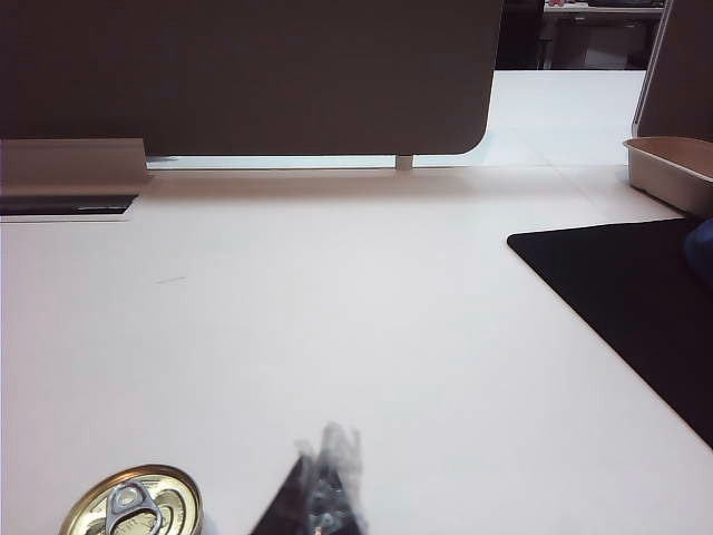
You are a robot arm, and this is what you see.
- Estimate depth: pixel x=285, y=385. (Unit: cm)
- I'd estimate 32.4 centimeters.
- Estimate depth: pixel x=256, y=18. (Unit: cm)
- I'd estimate 56.8 centimeters.
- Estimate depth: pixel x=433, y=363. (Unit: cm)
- I'd estimate 34.4 centimeters.
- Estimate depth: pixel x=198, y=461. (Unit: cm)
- I'd estimate 27.3 centimeters.
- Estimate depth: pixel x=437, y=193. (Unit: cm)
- I'd estimate 60.9 centimeters.
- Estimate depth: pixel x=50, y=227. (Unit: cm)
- I'd estimate 51.7 centimeters.
